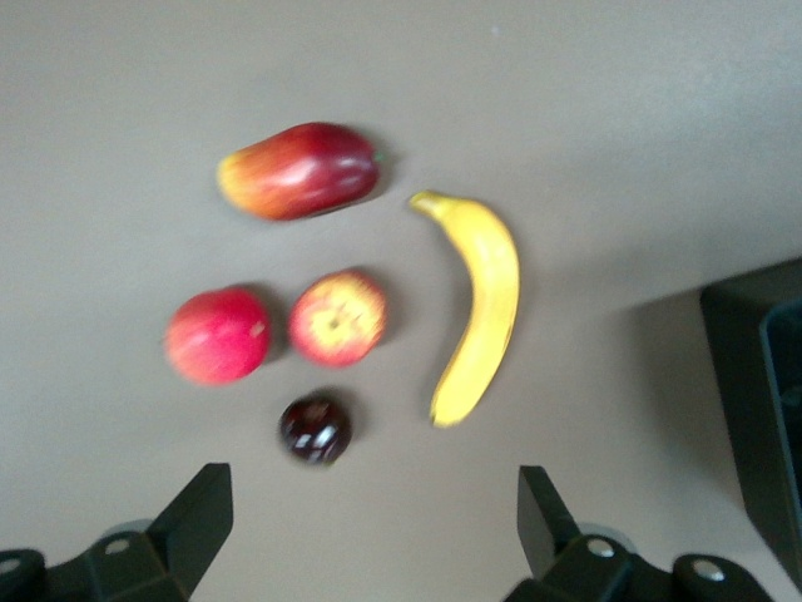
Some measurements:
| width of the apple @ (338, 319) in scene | 79 mm |
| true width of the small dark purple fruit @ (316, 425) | 55 mm |
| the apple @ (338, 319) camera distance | 356 mm |
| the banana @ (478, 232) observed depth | 362 mm |
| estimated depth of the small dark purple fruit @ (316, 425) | 392 mm |
